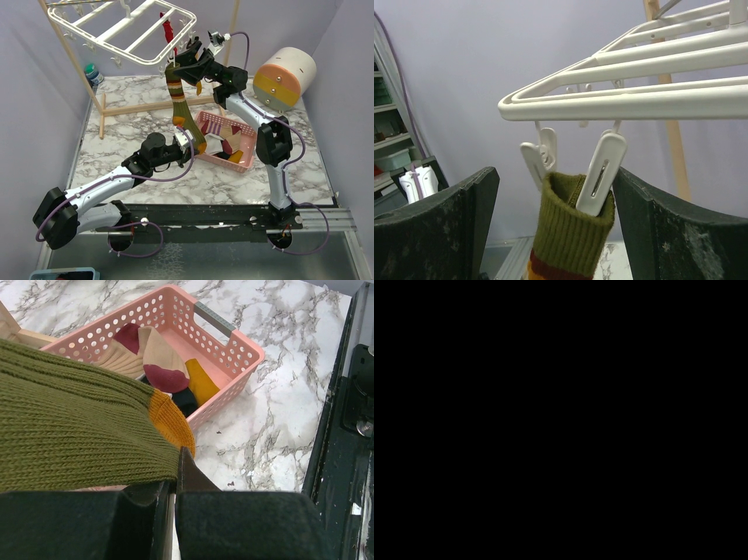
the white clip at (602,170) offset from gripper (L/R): right by 2.7 cm
